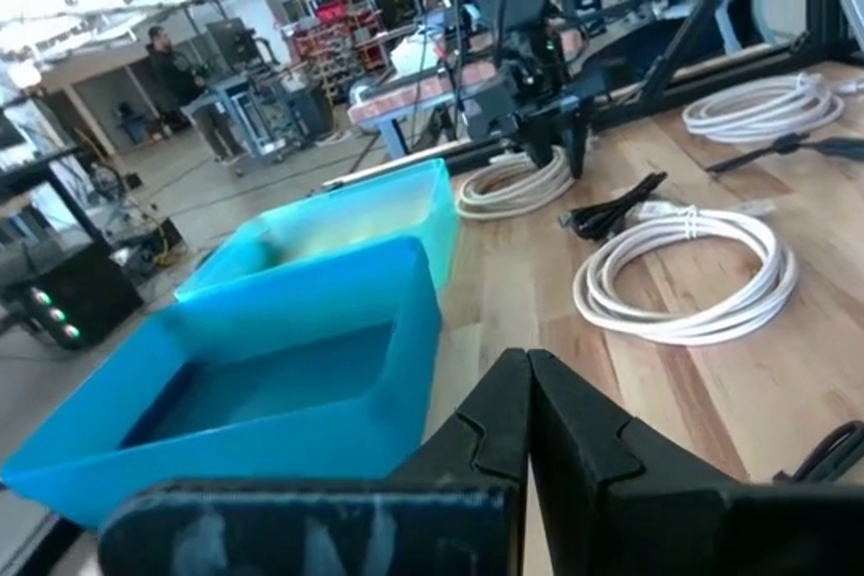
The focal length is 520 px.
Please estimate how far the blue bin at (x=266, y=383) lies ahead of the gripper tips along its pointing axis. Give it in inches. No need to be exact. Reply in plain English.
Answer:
Moving straight along its axis, the tool tip reaches the level of the blue bin at (x=266, y=383) after 11 in.
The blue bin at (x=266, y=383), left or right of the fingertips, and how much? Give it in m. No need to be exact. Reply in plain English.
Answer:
The lateral move that lines the hand up with the blue bin at (x=266, y=383) is 0.20 m to the left.
